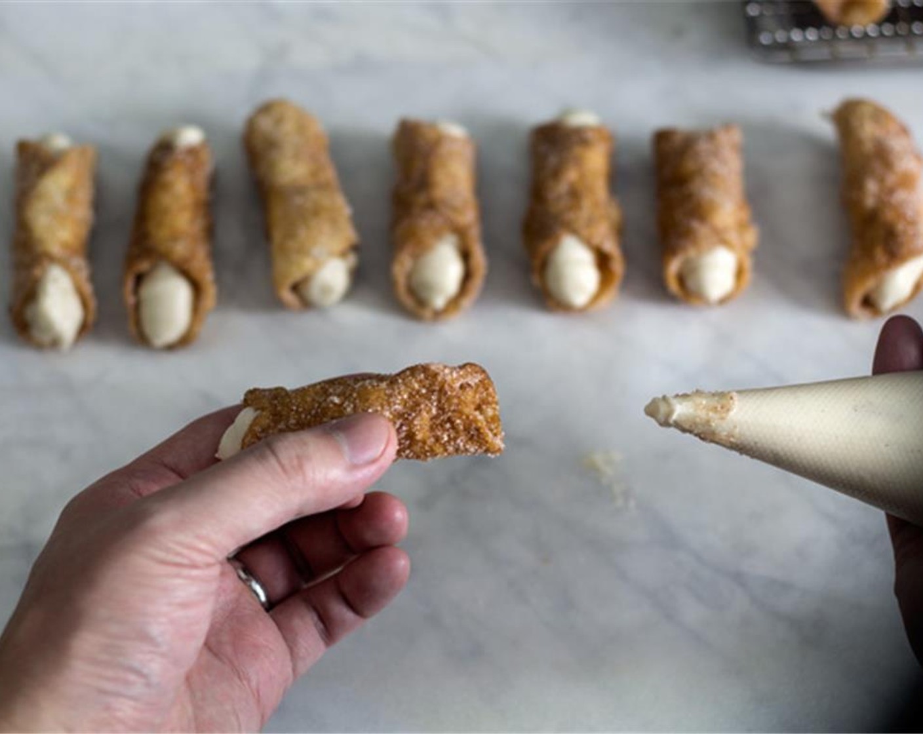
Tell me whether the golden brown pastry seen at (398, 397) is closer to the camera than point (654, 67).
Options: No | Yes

Yes

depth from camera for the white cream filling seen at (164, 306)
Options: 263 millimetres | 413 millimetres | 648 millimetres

648 millimetres

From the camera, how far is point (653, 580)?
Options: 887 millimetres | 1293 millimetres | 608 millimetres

608 millimetres

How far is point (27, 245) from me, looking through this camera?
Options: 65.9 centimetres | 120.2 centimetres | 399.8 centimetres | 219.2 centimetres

65.9 centimetres

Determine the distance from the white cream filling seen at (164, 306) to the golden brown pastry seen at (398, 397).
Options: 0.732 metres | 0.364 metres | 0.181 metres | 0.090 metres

0.181 metres

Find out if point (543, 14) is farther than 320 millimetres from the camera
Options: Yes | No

Yes

